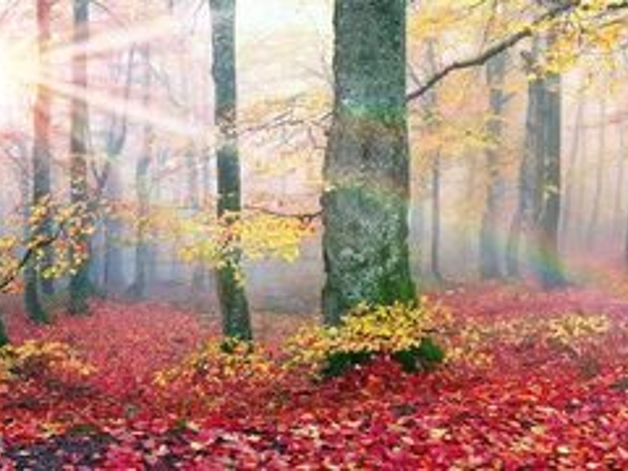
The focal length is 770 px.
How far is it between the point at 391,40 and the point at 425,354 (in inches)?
124

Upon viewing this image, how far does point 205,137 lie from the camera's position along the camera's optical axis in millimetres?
10610

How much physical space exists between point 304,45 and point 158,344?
1342cm

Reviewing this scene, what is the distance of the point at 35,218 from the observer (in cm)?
742

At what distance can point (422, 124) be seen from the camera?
19.2m

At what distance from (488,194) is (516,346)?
13405 mm

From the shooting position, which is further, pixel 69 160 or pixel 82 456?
pixel 69 160

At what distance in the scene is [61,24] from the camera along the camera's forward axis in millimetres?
18687

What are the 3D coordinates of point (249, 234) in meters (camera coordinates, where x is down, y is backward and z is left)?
(-0.01, -7.80, 0.66)

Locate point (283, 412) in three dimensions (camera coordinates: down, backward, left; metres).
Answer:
(1.64, -7.12, 0.29)

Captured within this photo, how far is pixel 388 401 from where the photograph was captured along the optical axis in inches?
271

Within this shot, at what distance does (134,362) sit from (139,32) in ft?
36.3

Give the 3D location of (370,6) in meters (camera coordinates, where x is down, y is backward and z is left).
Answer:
(-2.14, -7.23, -0.51)

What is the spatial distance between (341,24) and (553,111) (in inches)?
517

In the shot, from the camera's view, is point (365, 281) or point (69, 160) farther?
point (69, 160)

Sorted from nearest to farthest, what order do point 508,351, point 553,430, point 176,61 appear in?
1. point 553,430
2. point 508,351
3. point 176,61

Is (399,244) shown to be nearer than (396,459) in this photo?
No

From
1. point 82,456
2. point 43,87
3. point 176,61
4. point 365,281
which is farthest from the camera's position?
point 176,61

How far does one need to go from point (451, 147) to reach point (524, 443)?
15.8 m

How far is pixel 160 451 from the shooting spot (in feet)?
17.7

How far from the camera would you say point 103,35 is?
2052cm

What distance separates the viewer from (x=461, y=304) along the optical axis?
744 inches

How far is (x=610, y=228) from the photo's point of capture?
4275cm
